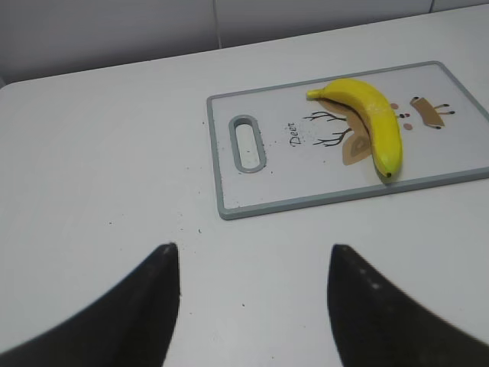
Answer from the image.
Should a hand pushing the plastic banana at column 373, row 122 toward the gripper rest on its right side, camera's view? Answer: Yes.
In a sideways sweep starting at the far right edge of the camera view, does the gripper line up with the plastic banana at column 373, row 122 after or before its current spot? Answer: Before.
